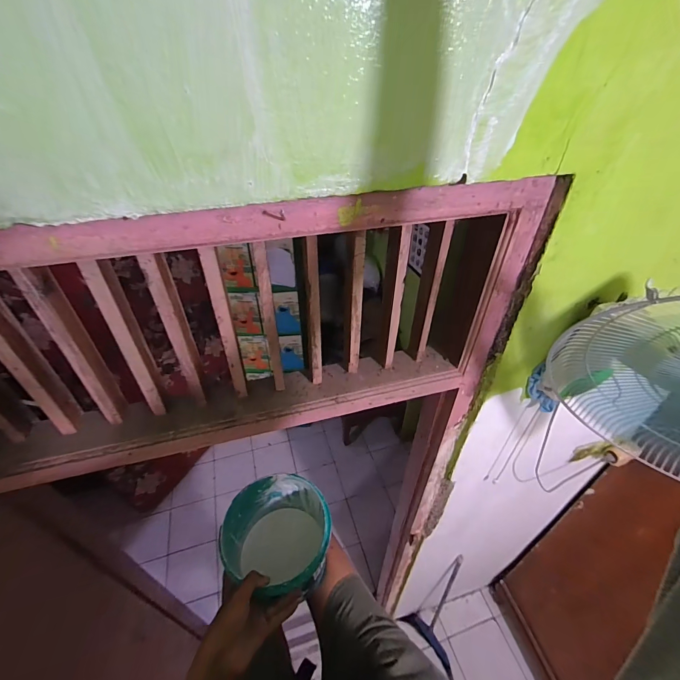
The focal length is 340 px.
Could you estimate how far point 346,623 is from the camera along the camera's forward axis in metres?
0.552

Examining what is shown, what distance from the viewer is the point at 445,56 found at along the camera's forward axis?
1.011 ft

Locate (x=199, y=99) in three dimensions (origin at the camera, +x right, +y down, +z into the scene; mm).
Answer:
(-115, -196, 278)

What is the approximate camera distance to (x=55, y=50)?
241mm

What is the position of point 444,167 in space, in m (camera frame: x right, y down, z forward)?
(0.113, -0.187, 0.370)

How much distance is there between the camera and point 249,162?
0.316 m

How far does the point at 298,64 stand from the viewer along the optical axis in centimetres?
28.1

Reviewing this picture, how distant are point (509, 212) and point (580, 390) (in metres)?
0.373

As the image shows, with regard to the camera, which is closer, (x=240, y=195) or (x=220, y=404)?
(x=240, y=195)

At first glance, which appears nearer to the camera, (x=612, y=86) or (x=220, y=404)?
(x=612, y=86)

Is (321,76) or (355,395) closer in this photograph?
(321,76)

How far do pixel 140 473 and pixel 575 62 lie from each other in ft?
9.653

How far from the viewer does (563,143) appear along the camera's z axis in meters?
0.391

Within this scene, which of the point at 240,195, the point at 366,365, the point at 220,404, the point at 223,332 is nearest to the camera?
the point at 240,195

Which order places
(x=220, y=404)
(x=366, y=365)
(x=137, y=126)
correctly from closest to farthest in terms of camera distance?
1. (x=137, y=126)
2. (x=220, y=404)
3. (x=366, y=365)

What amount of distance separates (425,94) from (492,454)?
1783 mm

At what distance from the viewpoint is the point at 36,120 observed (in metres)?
0.260

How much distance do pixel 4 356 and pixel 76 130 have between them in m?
0.344

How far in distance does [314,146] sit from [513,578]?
244.4cm

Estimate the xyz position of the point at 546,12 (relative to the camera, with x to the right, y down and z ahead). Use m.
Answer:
(0.186, -0.293, 0.306)

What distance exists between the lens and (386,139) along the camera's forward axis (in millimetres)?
338

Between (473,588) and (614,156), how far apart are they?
2578 mm

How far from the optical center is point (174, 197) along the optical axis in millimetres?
319
